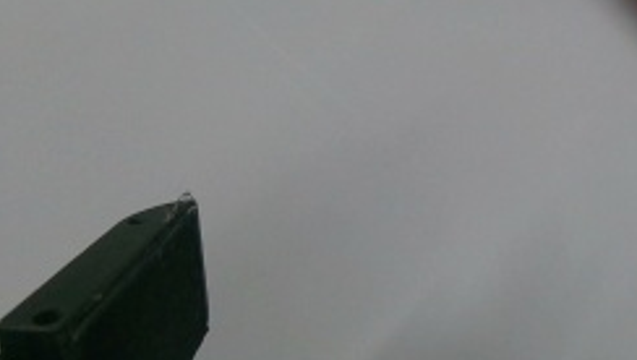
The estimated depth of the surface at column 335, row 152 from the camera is 19.0 centimetres.
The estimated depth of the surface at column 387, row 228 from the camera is 16.7 centimetres.
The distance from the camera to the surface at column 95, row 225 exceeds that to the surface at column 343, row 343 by 4.6 centimetres.
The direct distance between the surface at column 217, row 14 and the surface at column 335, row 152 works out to 10.2 centimetres.
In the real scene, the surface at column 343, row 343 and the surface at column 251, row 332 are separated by 2.6 centimetres, point to point.
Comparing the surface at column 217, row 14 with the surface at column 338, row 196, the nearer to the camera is the surface at column 338, row 196.
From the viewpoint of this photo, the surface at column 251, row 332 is 15.8 centimetres away.
